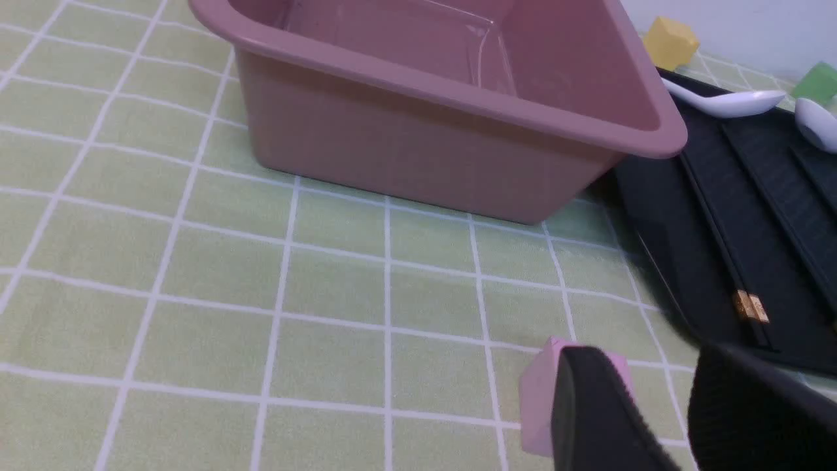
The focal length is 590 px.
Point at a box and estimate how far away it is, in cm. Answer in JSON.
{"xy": [418, 144], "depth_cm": 27.5}
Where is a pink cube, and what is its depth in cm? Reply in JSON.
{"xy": [540, 398], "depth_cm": 24.2}
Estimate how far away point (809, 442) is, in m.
0.086
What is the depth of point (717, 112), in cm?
50.2
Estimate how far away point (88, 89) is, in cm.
29.7
